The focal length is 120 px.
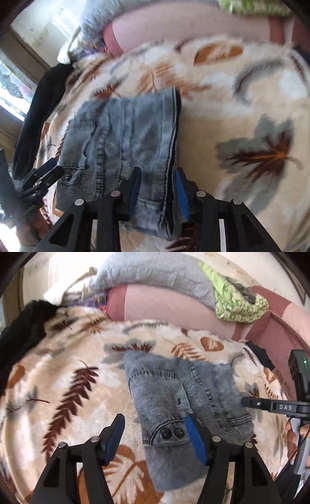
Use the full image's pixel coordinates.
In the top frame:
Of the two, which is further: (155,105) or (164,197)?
(155,105)

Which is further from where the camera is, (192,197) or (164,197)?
(164,197)

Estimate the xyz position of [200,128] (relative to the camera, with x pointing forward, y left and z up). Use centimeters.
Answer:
(16.9, -6.5, -0.3)

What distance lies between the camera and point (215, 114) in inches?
6.72

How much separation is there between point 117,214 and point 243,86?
24.9 cm

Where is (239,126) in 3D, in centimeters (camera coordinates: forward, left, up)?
(14.8, -12.1, 0.2)

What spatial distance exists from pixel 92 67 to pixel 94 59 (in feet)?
0.225

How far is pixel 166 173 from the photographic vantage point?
0.119 metres

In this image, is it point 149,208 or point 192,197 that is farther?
point 149,208

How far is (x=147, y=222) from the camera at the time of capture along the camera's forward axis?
10.3cm

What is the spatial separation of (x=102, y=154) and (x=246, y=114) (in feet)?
0.718

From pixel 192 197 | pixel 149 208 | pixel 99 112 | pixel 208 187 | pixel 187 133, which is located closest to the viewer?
pixel 192 197

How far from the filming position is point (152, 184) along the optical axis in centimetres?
11.9

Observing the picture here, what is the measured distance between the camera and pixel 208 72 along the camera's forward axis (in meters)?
0.216

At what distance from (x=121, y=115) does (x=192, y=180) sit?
0.427 ft

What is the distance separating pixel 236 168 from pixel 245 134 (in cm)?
5.1

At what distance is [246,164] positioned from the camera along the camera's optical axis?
12.1cm

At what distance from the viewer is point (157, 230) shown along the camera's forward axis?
0.097 m

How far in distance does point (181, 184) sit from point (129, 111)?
118mm

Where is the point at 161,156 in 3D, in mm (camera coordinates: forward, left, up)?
(128, -7, -32)

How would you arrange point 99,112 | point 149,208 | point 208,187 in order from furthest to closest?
1. point 99,112
2. point 208,187
3. point 149,208

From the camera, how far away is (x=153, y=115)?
0.496 ft

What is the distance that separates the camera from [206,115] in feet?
0.573
